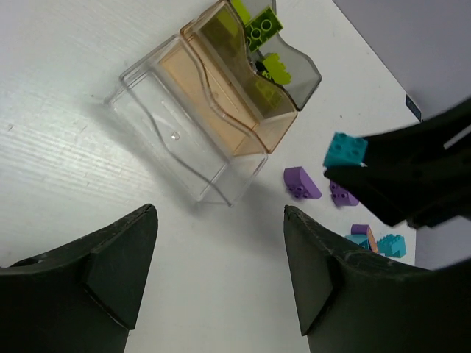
<question>If someone said the lime green lego @ (x=275, y=68) is farther from the camera than the cyan lego @ (x=347, y=150), would they be wrong or right?</question>
<answer>right</answer>
<question>Starting from the middle of the photo, should the arm slide left or right to touch the cyan lego @ (x=347, y=150)?</question>
<answer>right</answer>
<question>If the screen darkens row by row starting at the bottom, which of the lime green lego @ (x=275, y=68) or the cyan lego @ (x=347, y=150) goes dark first?</question>
<answer>the cyan lego</answer>
<question>After a 90-degree counterclockwise rotation of the image, is the lime green lego @ (x=275, y=68) positioned below or above the cyan lego @ (x=347, y=150)?</question>
<answer>below</answer>
<question>Suppose a depth sensor's output is colored so far things are bright and near things are dark. Which of the cyan lego @ (x=347, y=150) or the lime green lego @ (x=275, y=68) shows up brighter?</question>
<answer>the lime green lego</answer>
<question>Going from the bottom of the image toward the top, which do you get to later: the lime green lego @ (x=275, y=68) or the purple half-round lego @ (x=302, y=187)?</question>
<answer>the lime green lego</answer>
